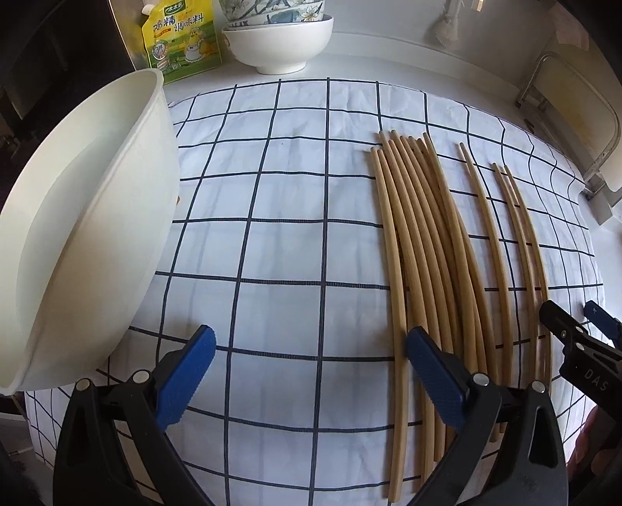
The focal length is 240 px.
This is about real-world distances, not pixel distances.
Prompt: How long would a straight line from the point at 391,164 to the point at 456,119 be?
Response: 10.8 centimetres

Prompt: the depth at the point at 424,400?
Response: 10.1 centimetres

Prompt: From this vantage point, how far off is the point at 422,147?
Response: 16.6 centimetres

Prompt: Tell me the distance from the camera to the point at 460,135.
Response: 17.5 centimetres

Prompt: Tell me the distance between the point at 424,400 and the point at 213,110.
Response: 28.5 centimetres

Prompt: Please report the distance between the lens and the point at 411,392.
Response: 10.6 centimetres

